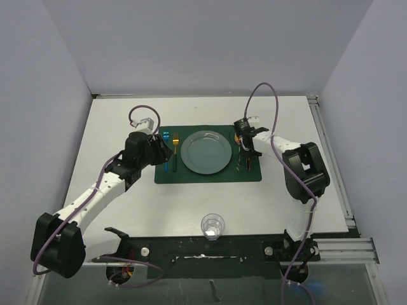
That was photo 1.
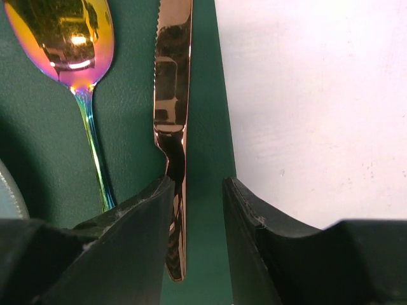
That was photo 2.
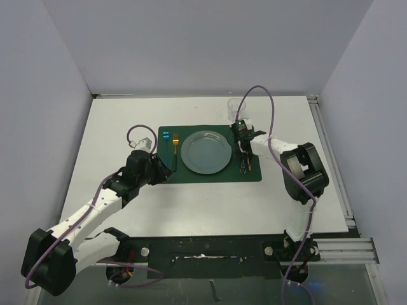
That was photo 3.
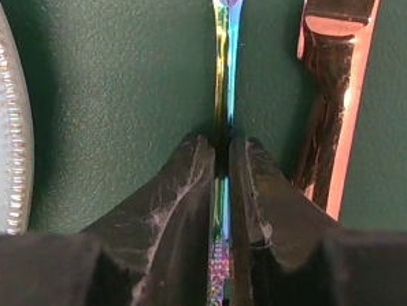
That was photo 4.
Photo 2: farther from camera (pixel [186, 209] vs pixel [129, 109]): pixel [186, 209]
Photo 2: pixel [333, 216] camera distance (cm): 20.8
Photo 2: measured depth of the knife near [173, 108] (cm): 14.6
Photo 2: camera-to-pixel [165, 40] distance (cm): 13.5
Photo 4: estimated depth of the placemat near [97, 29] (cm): 13.9
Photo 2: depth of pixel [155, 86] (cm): 14.1
